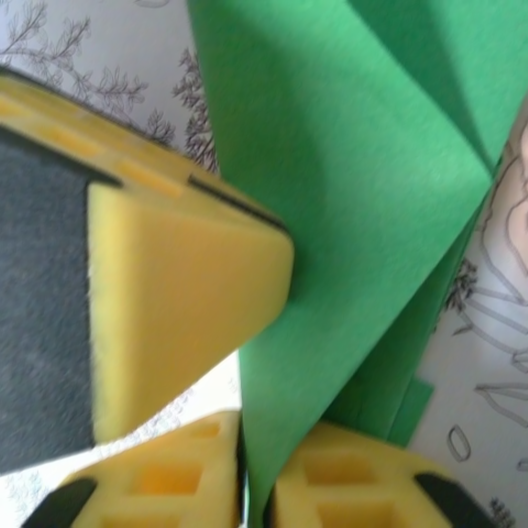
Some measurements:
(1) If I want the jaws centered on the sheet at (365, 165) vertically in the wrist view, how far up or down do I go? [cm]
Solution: up 5.6cm
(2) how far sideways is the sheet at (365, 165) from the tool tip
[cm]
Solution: right 1.9cm
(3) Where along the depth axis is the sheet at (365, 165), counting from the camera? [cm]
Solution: ~7.2cm
